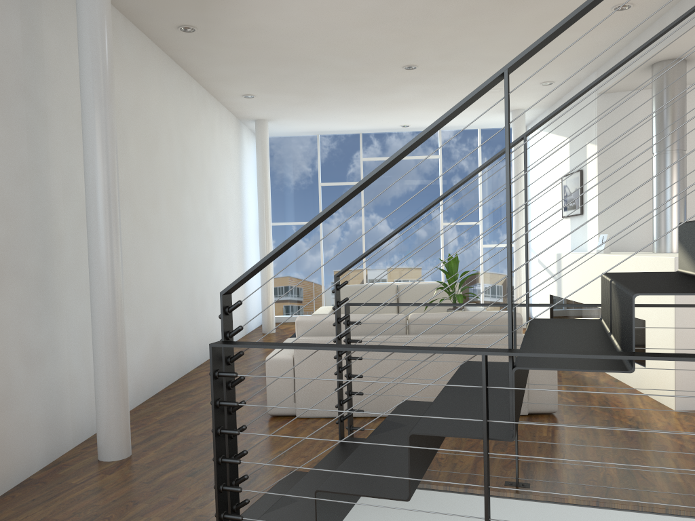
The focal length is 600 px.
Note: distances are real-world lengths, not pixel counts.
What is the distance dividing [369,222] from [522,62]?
6426 millimetres

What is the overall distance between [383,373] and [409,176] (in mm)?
4796

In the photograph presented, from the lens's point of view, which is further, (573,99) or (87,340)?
(87,340)

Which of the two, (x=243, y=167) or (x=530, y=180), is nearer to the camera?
(x=243, y=167)

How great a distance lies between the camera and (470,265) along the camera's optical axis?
7729 mm

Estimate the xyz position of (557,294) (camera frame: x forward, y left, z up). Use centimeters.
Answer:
(539, -188, -16)

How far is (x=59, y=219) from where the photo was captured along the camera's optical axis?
2878 millimetres

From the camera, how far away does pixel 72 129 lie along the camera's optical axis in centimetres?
303

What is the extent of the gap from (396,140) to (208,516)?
623 centimetres

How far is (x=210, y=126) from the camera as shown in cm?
553

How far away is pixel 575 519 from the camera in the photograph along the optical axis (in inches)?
86.8

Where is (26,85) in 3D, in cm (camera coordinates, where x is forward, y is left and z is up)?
(263, 141, 84)

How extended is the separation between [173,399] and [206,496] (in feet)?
5.48

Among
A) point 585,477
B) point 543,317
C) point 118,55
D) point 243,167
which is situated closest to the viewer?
point 585,477

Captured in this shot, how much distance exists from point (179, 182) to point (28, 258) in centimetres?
212

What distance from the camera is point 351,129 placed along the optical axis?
7.41 metres

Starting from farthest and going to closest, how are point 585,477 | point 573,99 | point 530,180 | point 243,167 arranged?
point 530,180, point 243,167, point 585,477, point 573,99

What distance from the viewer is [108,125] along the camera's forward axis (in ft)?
8.88

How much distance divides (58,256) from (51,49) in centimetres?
98

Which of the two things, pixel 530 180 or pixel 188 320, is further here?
pixel 530 180

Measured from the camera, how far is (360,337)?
10.9ft

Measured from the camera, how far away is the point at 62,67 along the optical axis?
2940 millimetres

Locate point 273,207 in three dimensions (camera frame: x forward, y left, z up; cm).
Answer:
(782, 96, 90)
